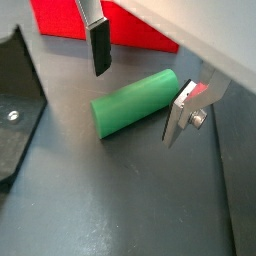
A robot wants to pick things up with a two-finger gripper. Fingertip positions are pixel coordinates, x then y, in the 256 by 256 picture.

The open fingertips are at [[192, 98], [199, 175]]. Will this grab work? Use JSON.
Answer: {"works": false, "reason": "misses"}

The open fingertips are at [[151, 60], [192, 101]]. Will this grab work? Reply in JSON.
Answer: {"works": false, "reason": "slips"}

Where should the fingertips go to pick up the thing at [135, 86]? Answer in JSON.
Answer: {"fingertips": [[116, 86], [160, 137]]}

